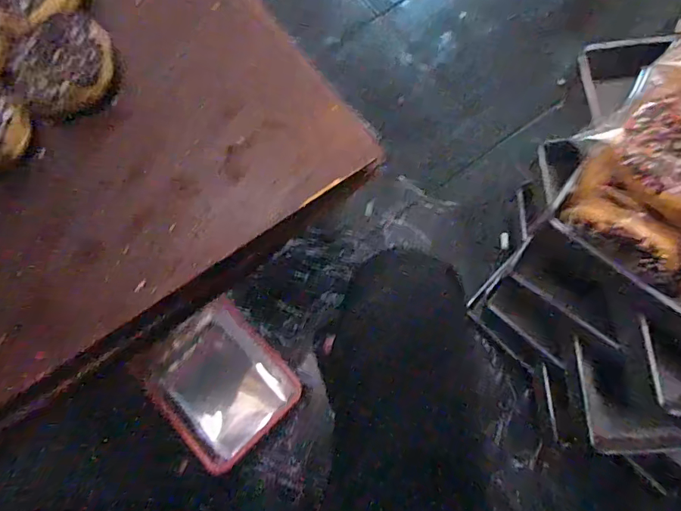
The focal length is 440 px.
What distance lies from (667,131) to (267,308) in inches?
25.48

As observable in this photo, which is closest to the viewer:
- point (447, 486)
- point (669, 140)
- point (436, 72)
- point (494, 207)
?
point (669, 140)

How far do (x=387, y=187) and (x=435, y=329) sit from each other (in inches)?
11.45

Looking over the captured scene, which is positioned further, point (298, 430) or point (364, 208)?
point (364, 208)

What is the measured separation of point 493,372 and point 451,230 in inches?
10.77

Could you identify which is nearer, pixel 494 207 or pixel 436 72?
pixel 494 207

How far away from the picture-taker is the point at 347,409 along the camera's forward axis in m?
0.821

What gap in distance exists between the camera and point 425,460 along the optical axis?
30.96 inches

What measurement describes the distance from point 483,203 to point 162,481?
2.389 ft

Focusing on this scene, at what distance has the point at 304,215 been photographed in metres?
0.846

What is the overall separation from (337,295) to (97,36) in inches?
22.10

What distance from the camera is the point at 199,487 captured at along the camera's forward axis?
0.704 meters

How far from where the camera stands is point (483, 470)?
75.8cm

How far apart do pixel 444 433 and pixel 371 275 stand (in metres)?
0.315

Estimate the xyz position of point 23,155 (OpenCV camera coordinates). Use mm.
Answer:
(-303, -96, 423)

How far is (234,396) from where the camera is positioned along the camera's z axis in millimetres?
772

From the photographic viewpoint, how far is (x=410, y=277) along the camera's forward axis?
86.5cm

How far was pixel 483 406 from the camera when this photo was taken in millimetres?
783

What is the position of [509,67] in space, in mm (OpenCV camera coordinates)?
(369, -411, 968)

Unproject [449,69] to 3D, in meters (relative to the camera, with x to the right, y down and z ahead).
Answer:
(0.238, -0.405, 0.963)

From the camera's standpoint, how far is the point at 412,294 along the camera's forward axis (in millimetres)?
858

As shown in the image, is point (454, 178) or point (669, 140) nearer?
point (669, 140)

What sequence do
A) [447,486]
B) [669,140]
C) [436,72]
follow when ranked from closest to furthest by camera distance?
[669,140] → [447,486] → [436,72]
